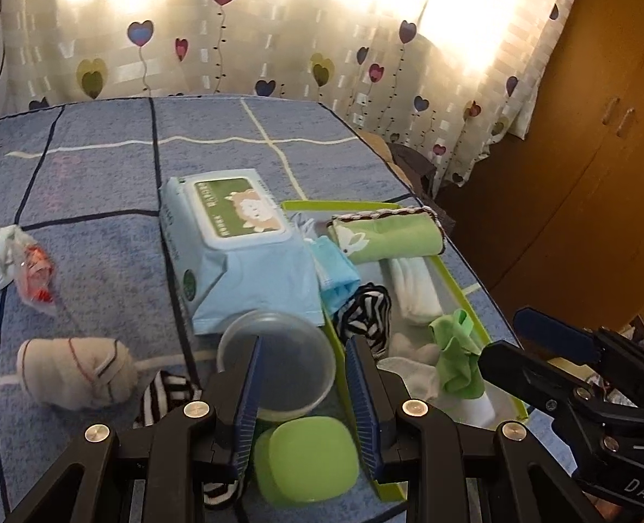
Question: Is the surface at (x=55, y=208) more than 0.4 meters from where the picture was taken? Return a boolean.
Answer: False

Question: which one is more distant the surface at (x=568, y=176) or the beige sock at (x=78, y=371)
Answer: surface at (x=568, y=176)

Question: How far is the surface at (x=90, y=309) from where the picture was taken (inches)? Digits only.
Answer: 8.6

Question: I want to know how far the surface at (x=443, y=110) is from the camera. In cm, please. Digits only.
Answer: 86.6

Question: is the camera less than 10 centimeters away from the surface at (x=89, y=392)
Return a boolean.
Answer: False

